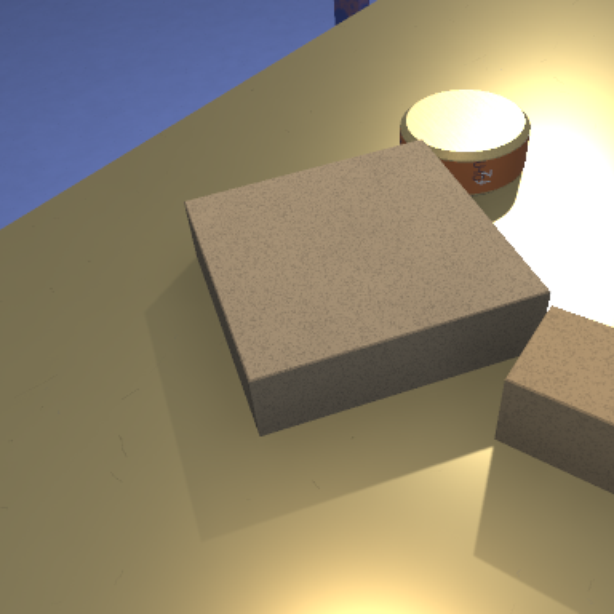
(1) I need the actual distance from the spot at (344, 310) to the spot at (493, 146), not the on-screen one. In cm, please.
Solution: 17.8 cm
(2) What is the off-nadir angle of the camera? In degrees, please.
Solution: 45°
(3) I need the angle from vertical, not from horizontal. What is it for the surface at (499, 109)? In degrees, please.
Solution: 90°
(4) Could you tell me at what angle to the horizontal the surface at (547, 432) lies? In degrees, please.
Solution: 90°
